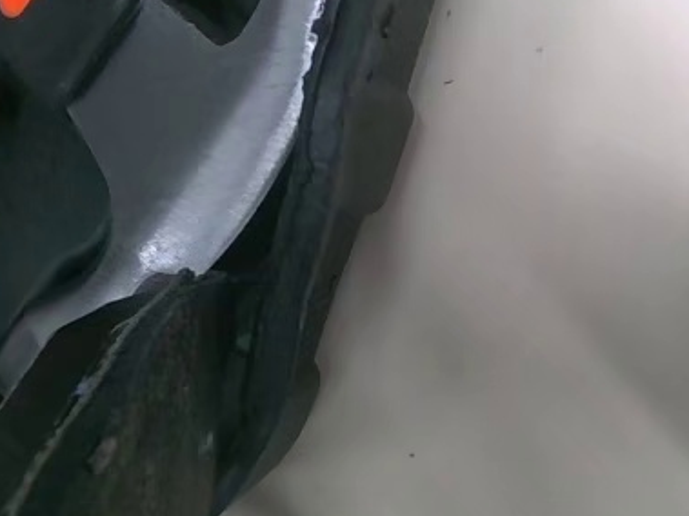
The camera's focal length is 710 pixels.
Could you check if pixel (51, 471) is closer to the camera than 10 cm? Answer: yes
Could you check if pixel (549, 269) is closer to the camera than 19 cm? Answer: yes
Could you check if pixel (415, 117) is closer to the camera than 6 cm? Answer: no
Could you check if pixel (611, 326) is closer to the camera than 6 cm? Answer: no
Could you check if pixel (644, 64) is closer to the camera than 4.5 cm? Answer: no
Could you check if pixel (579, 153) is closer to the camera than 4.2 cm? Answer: no
